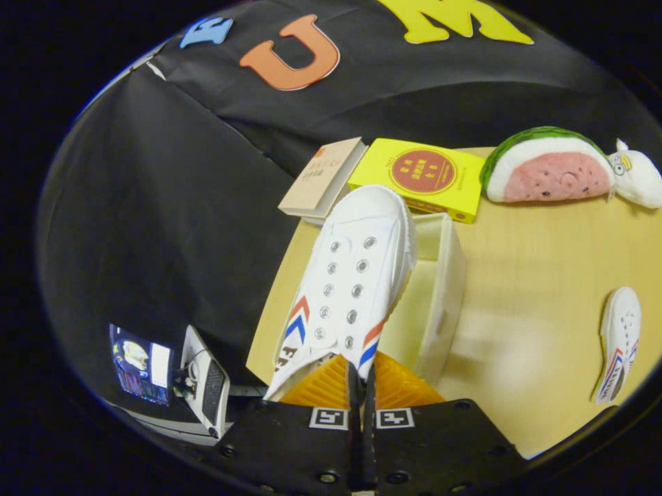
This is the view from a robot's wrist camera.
> Camera-to-point at (330, 190) range? Use cm.
47.4 cm
> farther from camera: the point at (237, 200) than the point at (289, 405)?
Yep
> What is the distance between the camera and the table seen at (540, 276)? Use cm. Write "not visible" for anything that's not in the picture.
23.1 cm
